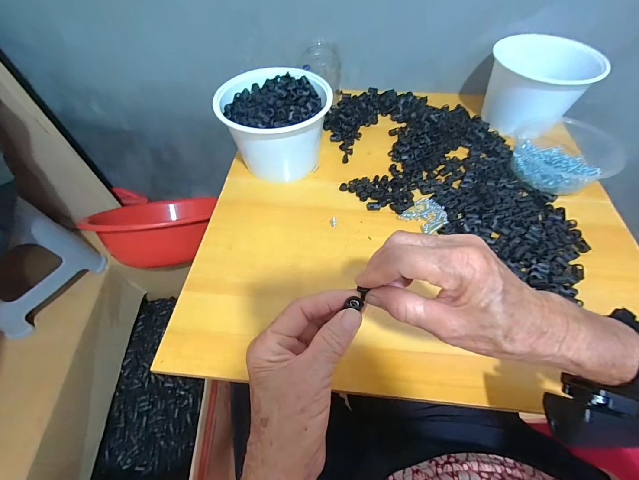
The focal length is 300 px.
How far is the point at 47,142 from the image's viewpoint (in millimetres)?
721

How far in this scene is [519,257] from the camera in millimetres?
396

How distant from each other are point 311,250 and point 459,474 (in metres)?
0.28

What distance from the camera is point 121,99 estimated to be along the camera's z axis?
2.398ft

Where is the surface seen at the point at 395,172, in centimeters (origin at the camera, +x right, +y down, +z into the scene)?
(12.3, -11.0, 49.6)

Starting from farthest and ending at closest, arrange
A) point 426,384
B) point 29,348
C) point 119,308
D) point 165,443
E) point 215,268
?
point 29,348 → point 119,308 → point 165,443 → point 215,268 → point 426,384

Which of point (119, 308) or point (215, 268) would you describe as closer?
point (215, 268)

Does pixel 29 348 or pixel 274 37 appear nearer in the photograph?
pixel 274 37

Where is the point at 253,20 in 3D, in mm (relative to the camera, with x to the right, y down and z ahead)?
(-139, -460, 636)

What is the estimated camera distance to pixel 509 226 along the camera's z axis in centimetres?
42.5

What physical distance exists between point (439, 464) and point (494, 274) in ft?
0.68

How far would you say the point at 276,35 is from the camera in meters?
0.66

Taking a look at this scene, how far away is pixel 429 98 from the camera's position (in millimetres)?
618

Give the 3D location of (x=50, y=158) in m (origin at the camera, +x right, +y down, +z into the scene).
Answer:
(-0.682, -0.206, 0.771)

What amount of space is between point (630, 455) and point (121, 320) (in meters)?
0.90

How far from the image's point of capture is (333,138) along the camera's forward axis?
553mm

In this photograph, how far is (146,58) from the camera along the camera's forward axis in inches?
25.94

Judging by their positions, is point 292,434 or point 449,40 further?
point 449,40

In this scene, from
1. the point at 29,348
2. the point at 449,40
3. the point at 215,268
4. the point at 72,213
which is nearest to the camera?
the point at 215,268

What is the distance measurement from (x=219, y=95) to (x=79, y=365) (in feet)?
1.97

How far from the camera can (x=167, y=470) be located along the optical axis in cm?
63.5

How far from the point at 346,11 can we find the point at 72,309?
1081 millimetres

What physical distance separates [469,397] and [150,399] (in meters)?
0.69
